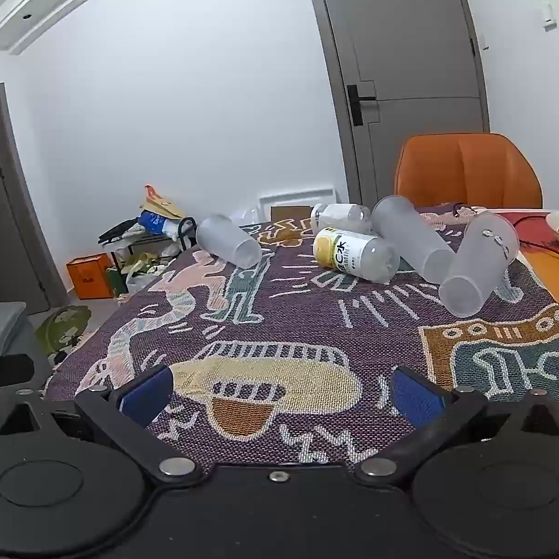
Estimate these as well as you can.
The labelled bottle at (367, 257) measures 2.3 inches across.
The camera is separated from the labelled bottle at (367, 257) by 17.5 inches.
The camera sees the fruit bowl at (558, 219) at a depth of 19.0 inches.
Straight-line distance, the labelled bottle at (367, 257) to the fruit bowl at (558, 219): 16.9 inches.
